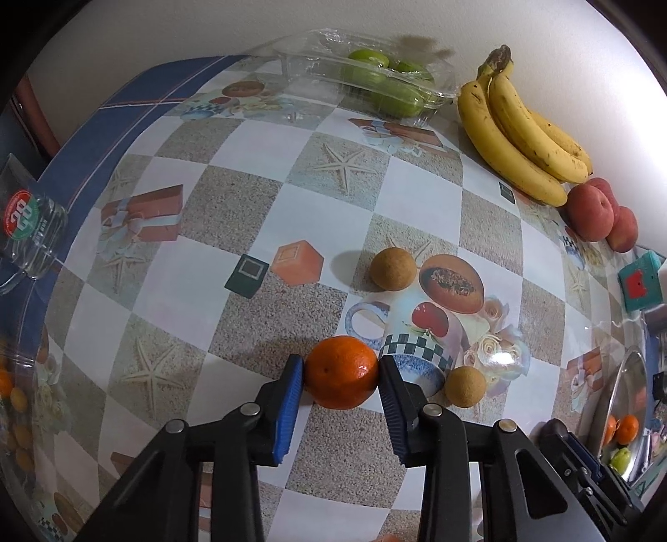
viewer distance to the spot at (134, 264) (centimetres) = 13.8
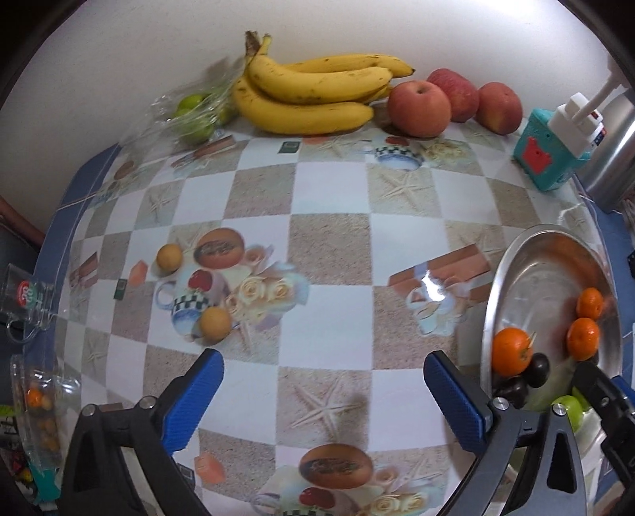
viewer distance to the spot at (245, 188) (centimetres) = 21.8
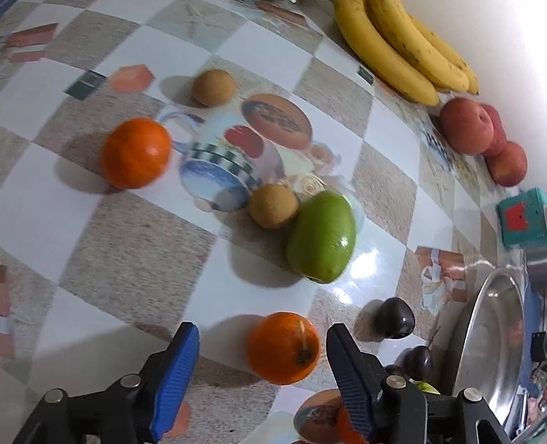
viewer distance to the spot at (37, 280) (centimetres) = 9.9
